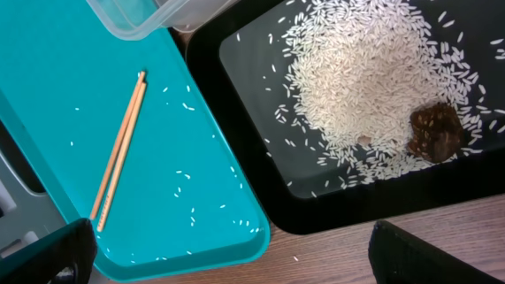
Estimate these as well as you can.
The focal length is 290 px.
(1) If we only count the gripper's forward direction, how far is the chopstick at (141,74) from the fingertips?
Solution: about 215 millimeters
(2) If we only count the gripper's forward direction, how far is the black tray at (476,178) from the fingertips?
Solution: about 102 millimeters
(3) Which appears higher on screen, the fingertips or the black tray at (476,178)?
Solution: the black tray at (476,178)
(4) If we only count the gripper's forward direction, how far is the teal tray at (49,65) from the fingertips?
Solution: about 267 millimeters
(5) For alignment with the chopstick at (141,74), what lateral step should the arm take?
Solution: left by 92 millimeters
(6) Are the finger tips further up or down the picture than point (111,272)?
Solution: up
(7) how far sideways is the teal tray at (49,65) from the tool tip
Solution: left by 218 millimeters
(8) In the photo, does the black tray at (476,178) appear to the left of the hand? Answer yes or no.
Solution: no
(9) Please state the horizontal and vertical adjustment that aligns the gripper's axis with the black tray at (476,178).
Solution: right by 177 millimeters / down by 46 millimeters
